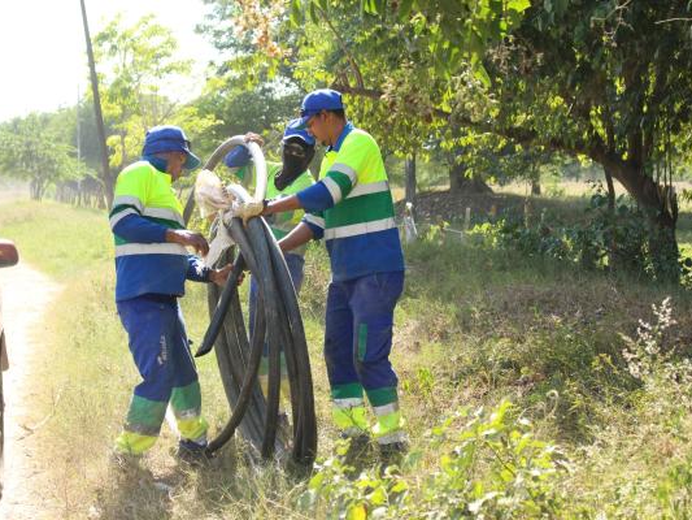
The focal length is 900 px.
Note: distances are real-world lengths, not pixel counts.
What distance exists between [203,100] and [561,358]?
28.0m

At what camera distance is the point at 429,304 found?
31.0 feet

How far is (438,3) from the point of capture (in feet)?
12.7

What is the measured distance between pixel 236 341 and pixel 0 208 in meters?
40.0

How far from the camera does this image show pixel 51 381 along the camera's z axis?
8088mm

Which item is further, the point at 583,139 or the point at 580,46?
the point at 583,139

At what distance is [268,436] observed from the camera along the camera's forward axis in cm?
499

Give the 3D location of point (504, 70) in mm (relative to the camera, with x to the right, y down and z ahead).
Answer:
(1514, -1806, 8641)

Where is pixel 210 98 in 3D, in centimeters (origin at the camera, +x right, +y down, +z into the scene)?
(-494, -592, 3304)

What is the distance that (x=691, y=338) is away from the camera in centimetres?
710

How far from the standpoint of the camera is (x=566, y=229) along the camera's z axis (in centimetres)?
1175

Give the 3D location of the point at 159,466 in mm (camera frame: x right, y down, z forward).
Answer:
(-1166, 1283, 5623)

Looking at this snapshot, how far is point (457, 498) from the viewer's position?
3463 mm

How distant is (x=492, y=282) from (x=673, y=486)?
23.6 ft

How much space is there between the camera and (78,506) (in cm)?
499

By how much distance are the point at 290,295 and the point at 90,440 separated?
2059mm

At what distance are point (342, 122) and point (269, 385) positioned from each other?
1642 millimetres

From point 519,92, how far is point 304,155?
3999 millimetres

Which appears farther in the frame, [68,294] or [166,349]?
[68,294]

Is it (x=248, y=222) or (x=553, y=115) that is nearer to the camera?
(x=248, y=222)

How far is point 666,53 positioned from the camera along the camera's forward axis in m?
7.81

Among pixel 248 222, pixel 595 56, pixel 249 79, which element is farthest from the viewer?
pixel 249 79

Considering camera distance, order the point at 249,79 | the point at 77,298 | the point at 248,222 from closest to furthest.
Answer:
the point at 248,222 < the point at 249,79 < the point at 77,298
